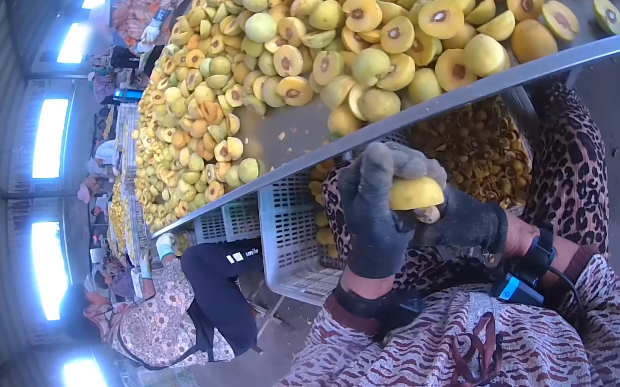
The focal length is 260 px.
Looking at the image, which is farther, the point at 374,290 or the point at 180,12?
the point at 180,12

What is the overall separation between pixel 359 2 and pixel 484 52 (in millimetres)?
204

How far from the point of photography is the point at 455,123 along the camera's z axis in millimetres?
625

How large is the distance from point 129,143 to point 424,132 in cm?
176.2

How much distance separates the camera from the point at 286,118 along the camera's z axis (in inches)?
22.06

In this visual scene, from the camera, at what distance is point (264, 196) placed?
32.77 inches

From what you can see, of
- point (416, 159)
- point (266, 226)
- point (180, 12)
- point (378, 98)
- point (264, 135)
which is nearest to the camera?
point (416, 159)

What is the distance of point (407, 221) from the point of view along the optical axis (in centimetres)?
24.5

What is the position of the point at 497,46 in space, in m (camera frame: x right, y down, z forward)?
(0.237, -0.190, 0.231)

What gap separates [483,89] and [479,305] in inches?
10.09

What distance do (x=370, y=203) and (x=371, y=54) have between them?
0.24 metres

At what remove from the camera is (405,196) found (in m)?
0.22

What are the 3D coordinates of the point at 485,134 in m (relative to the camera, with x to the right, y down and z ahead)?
(0.467, -0.160, 0.576)

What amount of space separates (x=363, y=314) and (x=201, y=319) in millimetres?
755

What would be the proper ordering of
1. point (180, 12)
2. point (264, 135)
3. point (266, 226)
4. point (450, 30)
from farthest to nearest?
point (180, 12) → point (266, 226) → point (264, 135) → point (450, 30)

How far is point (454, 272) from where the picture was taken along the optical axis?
37.4 cm

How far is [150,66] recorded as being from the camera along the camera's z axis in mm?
1472

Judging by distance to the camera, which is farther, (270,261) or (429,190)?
(270,261)

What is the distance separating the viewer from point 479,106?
1.867 feet

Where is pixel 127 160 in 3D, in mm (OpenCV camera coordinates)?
(-1240, -221, 1461)

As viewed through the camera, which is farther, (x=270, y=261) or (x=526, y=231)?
(x=270, y=261)

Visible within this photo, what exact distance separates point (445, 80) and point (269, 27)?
1.131 ft

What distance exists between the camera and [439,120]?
0.66m
